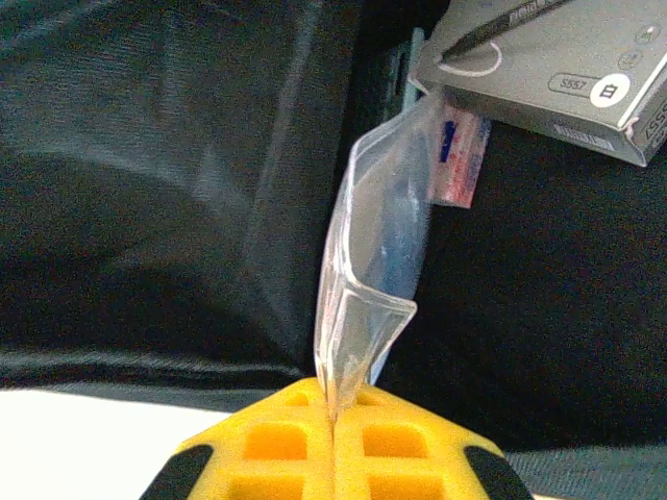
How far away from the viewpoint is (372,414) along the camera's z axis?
0.240 ft

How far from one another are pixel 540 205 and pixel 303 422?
0.661 ft

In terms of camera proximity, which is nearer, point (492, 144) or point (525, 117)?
point (525, 117)

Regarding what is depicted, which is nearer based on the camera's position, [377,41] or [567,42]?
[567,42]

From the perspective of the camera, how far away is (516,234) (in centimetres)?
23.6

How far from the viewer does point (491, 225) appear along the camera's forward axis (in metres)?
0.250

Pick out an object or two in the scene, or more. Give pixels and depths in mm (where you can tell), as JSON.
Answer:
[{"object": "clear pouch", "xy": [375, 240]}, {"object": "grey box", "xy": [542, 73], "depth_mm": 207}]

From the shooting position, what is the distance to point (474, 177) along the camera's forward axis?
25.9cm

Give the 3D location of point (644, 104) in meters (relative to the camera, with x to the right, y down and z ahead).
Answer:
(0.125, -0.058, 0.164)

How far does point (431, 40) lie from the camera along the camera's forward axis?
0.867 feet

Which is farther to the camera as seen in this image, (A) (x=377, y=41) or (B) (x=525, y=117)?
(A) (x=377, y=41)

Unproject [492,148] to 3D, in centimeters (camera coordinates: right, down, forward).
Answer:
(9.6, -6.1, 25.2)

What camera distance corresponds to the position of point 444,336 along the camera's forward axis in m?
0.278

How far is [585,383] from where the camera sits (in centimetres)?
20.0

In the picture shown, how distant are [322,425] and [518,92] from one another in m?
0.210

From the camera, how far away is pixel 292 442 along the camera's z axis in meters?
0.072

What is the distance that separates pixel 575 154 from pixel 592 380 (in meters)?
0.115

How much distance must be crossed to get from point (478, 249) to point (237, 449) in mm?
222
